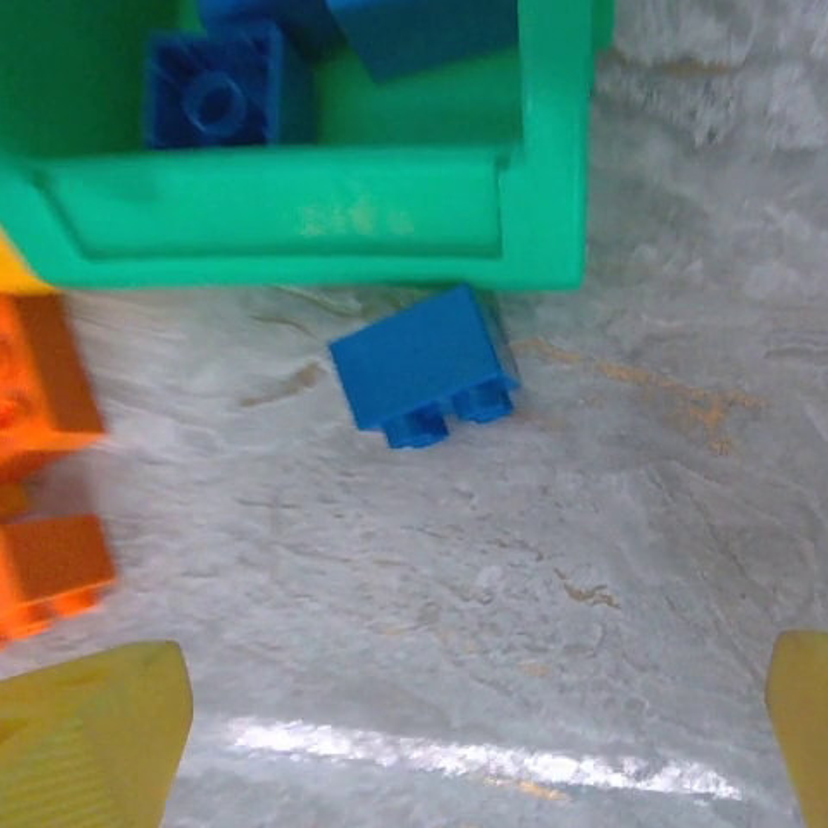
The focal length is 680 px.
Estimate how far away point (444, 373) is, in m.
0.131
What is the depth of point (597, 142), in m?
0.158
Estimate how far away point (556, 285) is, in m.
0.132
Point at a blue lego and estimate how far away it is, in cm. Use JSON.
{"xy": [233, 87], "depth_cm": 15.0}
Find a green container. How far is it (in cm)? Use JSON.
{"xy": [447, 173], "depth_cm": 11.9}
